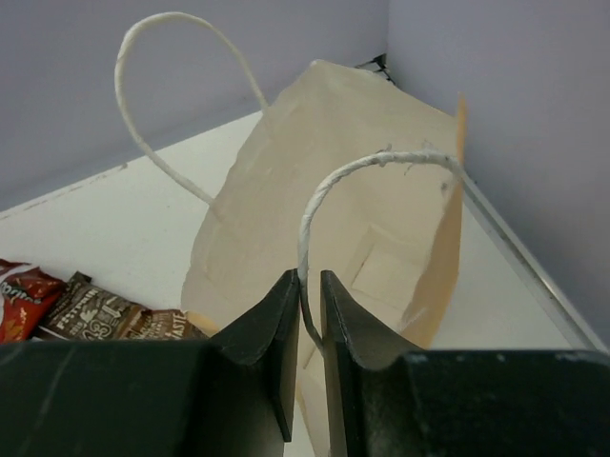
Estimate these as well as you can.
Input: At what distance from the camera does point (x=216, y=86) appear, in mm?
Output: Maybe 613 mm.
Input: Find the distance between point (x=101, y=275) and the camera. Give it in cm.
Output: Approximately 52.4 cm.
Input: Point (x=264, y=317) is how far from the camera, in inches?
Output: Roughly 3.8 in from the viewpoint.
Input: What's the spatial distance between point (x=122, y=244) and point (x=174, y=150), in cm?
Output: They're about 18.1 cm apart.
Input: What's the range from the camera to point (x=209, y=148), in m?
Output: 0.619 m, roughly.
